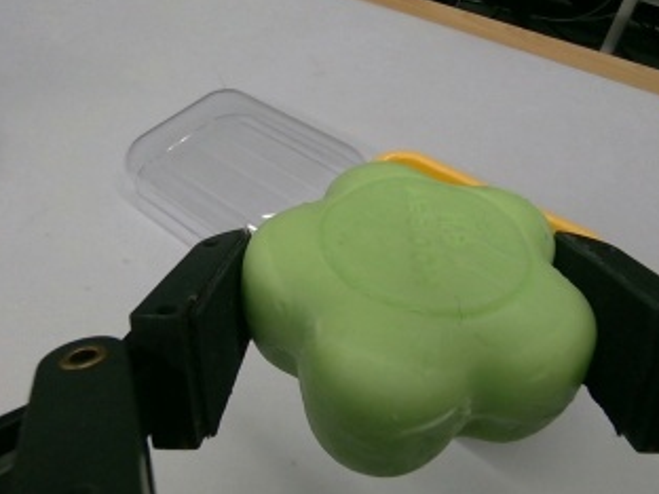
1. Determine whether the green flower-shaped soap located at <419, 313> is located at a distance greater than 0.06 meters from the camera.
yes
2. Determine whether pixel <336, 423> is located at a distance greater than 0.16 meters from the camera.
no
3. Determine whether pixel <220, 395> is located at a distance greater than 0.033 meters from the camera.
yes
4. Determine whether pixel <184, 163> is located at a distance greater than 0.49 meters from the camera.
no
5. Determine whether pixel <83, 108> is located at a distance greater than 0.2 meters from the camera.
yes
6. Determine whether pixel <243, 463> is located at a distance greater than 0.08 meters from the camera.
yes
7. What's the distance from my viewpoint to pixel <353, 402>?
about 0.068 meters
